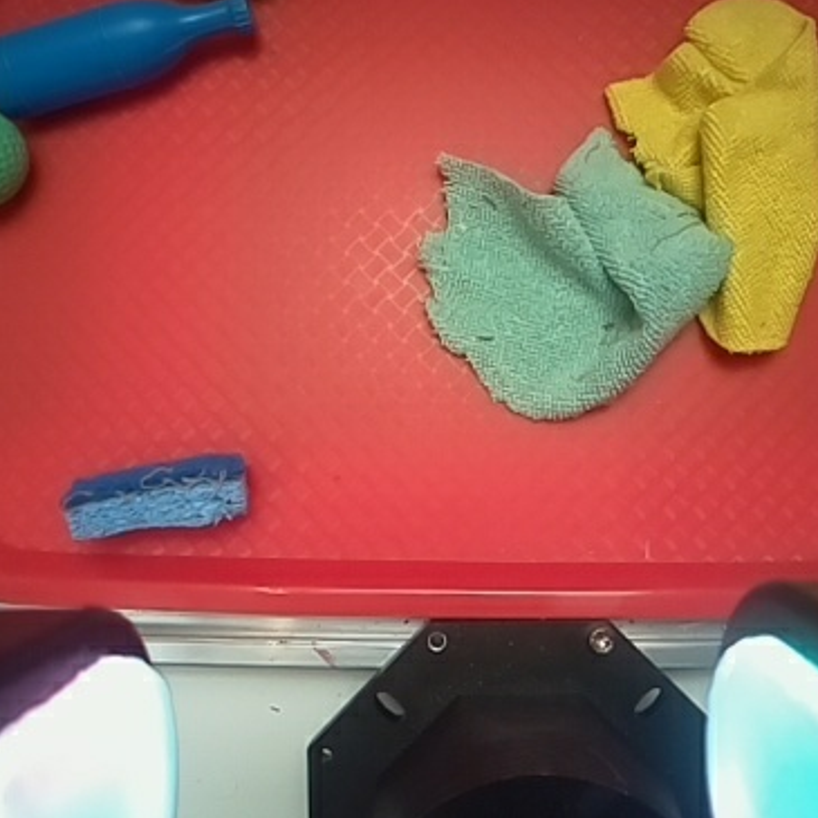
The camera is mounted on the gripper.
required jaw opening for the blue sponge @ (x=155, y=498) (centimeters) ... 2.3
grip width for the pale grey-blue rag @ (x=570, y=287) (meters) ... 0.110
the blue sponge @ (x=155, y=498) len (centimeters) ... 6.5
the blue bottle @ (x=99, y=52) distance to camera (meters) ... 0.284
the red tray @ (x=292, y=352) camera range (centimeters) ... 28.9
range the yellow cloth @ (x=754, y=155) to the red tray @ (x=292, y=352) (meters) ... 0.184
